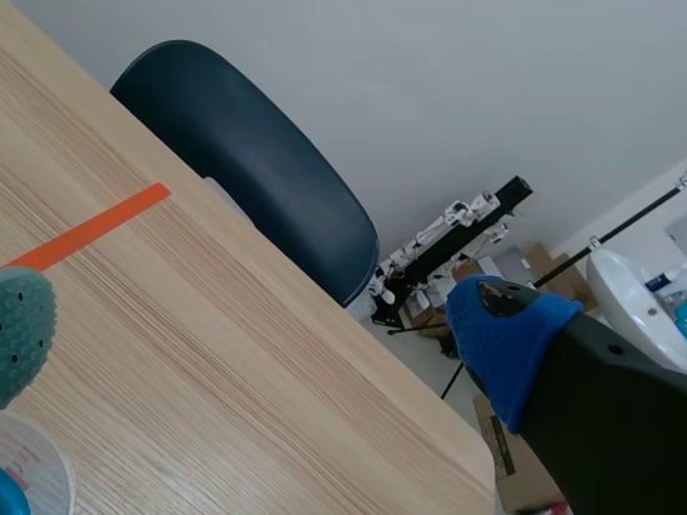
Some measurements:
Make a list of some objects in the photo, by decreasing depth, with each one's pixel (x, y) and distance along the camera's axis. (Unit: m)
cardboard box: [570, 284], 2.053 m
cardboard box: [470, 268], 2.001 m
cardboard box: [414, 313], 1.990 m
cardboard box: [522, 483], 1.765 m
dark blue chair: [201, 106], 0.634 m
orange tape strip: [58, 249], 0.416 m

